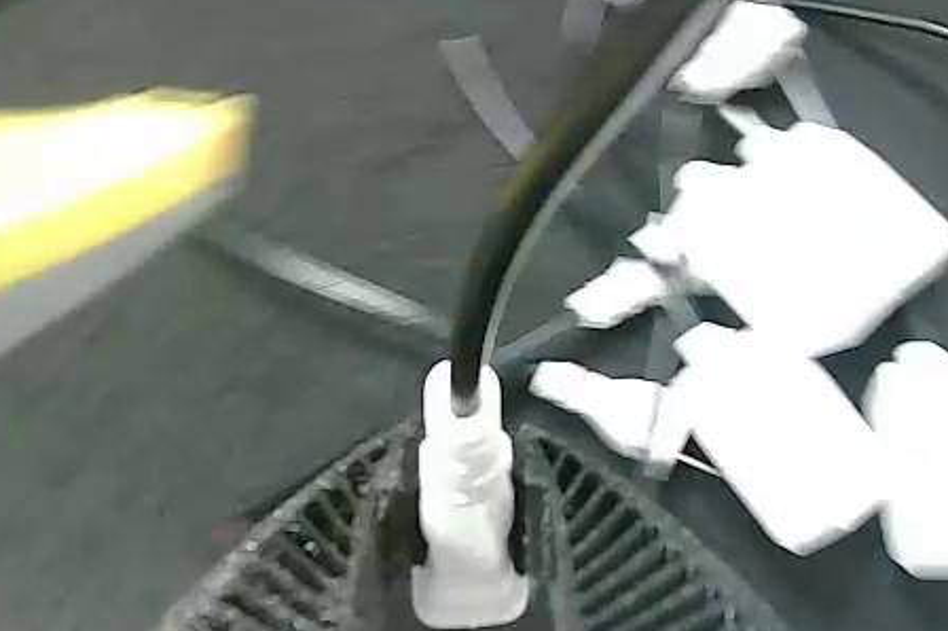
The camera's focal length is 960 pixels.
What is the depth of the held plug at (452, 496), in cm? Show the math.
True size ≈ 1.2 cm
Opposite edges: (417, 496), (513, 496)
Apparent size = 513 - 417 = 96 px
Depth = focal length * true size / apparent size = 960 * 1.2 / 96 = 12.0 cm
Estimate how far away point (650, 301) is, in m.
0.262
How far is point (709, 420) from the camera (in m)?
0.230
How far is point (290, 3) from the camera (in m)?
0.326
